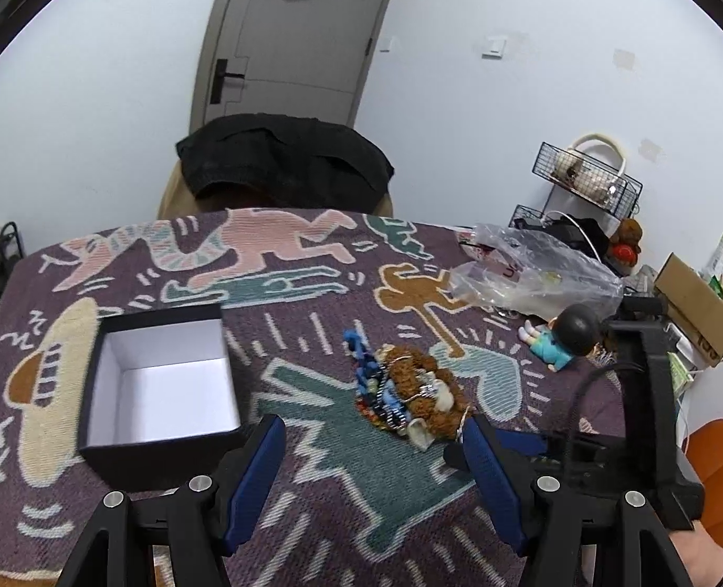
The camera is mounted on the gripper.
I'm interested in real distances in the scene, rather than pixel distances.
Work out how far the point at (x=579, y=202) is from the point at (x=117, y=417). Answer: 1.025 m
What's the distance between the point at (x=612, y=478) and the point at (x=270, y=510)? Answer: 0.201 m
Estimate the distance from the camera to the point at (x=565, y=273). Answer: 0.429 m
What's the range from the camera to the point at (x=270, y=510)? Answer: 0.163 m
